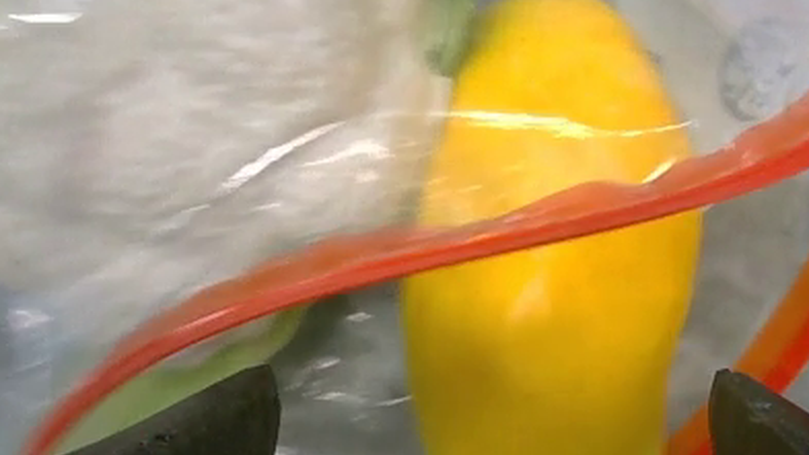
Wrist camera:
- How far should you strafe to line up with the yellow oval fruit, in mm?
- 9 mm right.
